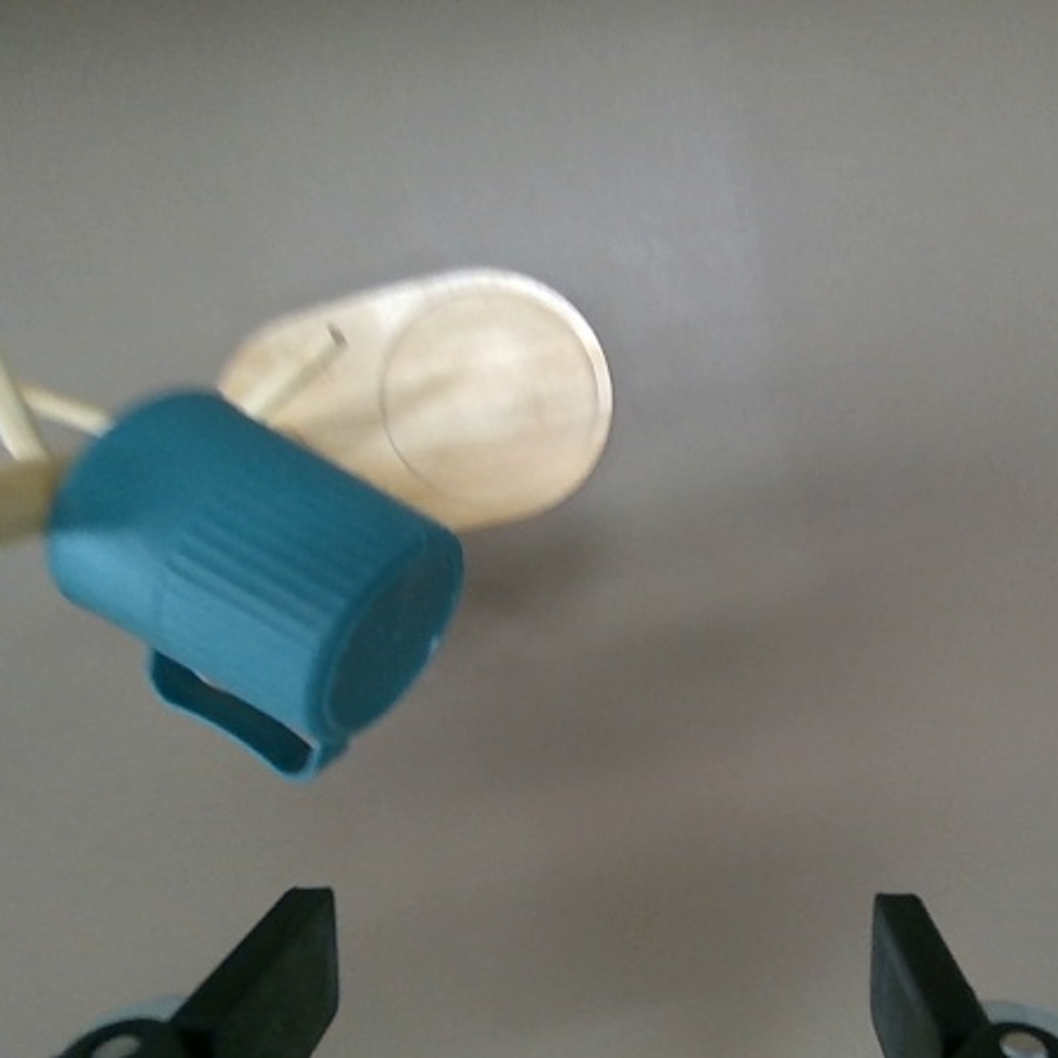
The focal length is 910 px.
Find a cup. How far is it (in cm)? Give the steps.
Location: (235, 580)
Opposite edges: (73, 464), (412, 683)
Apparent size = sqrt((412 - 73)**2 + (683 - 464)**2) = 404 px
Physical size ~ 11.7 cm
Distance from the camera = focal length * physical size / apparent size = 910 * 11.7 / 404 = 26.4 cm
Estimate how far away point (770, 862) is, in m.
0.583
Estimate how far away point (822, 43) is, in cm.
48.6
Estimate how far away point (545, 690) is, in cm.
54.6
